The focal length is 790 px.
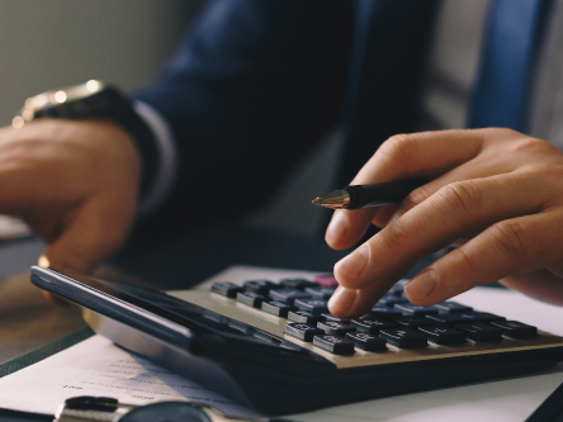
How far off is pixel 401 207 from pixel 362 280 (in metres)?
0.08

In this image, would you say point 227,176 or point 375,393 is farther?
point 227,176

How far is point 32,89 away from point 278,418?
1930 mm

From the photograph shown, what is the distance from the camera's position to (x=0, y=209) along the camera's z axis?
0.63 m

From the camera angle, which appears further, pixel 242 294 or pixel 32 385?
pixel 242 294

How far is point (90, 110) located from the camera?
29.7 inches

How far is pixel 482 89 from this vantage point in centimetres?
95

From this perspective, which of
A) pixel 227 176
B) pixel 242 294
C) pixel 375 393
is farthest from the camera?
pixel 227 176

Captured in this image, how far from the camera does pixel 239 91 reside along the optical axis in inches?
41.9

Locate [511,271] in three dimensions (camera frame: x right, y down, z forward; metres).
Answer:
(0.12, 0.03, 0.43)

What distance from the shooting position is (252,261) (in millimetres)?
700

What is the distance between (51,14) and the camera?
82.4 inches

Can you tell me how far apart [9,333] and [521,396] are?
300 mm

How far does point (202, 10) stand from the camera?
8.24ft

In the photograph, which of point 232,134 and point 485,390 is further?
point 232,134

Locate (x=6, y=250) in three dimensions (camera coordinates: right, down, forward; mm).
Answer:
(-256, 37, 720)

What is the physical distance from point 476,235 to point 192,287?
25cm

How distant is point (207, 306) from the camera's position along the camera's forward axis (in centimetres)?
44

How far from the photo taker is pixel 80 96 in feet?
2.50

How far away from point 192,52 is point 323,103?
22 cm

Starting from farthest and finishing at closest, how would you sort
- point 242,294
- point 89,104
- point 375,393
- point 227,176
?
point 227,176 → point 89,104 → point 242,294 → point 375,393

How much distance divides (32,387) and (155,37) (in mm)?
2178

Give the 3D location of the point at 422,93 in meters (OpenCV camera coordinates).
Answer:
(0.20, -0.16, 1.11)
